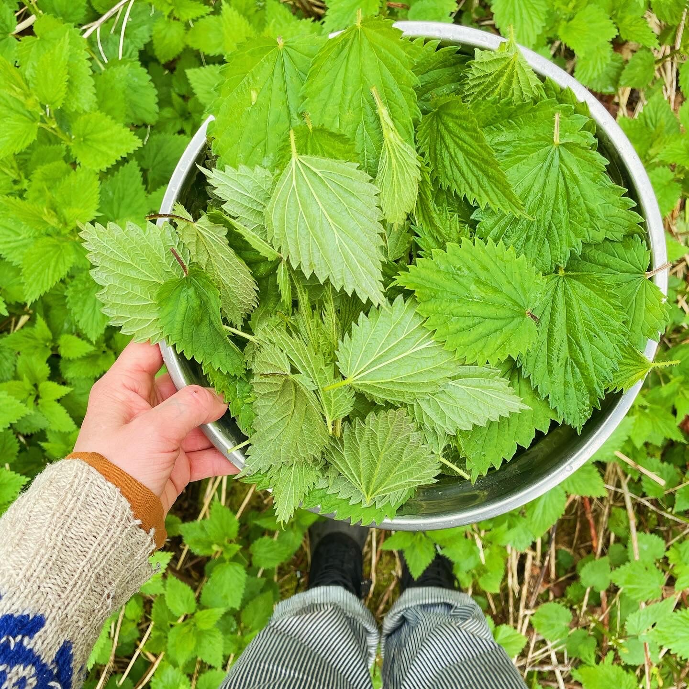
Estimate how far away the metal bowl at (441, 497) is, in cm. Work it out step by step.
Edges: (160, 208), (659, 208)
True span ≈ 25.3 cm
Span in pixels = 659 - 160 = 499 px
Focal length ≈ 760 px
Depth = focal length × true span / span in pixels = 760 × 25.3 / 499 = 38.5 cm
